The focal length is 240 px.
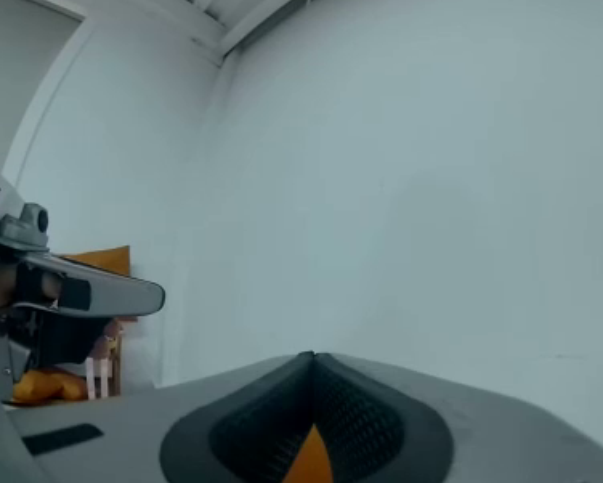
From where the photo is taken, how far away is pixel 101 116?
1097mm

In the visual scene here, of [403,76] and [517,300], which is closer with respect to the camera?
[517,300]

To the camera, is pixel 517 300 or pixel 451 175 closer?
pixel 517 300

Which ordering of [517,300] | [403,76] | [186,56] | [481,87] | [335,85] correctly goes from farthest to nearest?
[186,56]
[335,85]
[403,76]
[481,87]
[517,300]

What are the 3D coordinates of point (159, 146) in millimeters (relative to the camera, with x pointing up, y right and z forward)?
(579, -887, 1341)

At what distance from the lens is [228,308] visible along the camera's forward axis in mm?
980

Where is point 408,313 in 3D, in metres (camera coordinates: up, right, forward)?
(-0.166, 0.241, 0.518)

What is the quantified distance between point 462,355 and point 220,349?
891 millimetres

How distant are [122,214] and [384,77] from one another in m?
1.43

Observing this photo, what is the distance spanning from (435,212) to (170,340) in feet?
4.65

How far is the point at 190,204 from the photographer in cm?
142.4

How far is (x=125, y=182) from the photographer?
1206 millimetres

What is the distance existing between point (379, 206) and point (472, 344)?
1.300 feet

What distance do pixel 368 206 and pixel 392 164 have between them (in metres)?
0.13

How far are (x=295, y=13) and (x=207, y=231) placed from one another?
5.043 feet

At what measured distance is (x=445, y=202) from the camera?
514 mm

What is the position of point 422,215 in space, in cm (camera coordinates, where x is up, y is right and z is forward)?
(6.0, 28.9, 54.3)

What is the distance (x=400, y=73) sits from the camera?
0.66 m

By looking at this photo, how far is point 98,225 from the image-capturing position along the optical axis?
3.608 ft

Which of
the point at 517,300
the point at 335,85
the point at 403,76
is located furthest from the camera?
the point at 335,85

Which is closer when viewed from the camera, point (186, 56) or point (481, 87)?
point (481, 87)

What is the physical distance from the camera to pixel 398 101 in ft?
2.13

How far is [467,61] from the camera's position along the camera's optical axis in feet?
1.70
